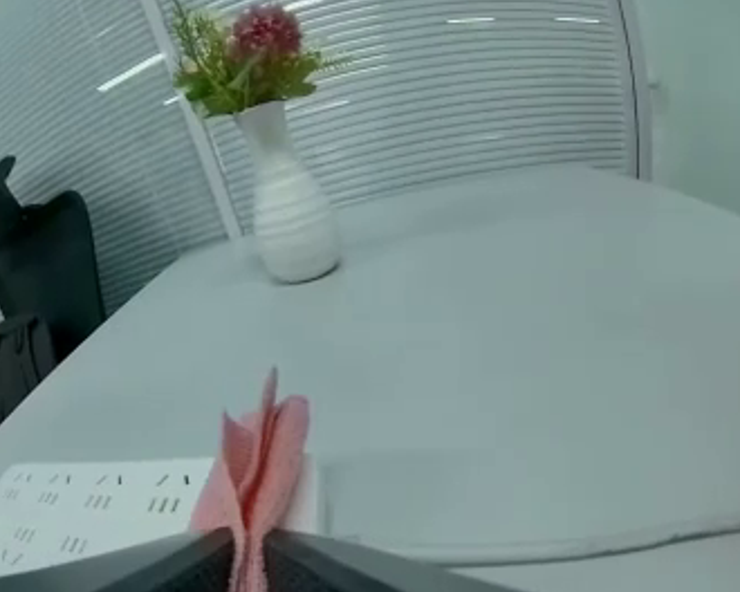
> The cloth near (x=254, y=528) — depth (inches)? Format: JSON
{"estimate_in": 3.3}
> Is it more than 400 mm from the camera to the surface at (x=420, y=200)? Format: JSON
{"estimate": true}
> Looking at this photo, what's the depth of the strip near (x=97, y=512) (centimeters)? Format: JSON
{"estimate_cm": 10.2}
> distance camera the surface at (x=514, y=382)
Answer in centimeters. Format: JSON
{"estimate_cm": 20.6}
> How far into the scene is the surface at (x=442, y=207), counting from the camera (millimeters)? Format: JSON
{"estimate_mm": 629}
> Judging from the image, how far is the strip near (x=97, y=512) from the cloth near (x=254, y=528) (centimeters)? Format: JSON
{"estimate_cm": 9.9}
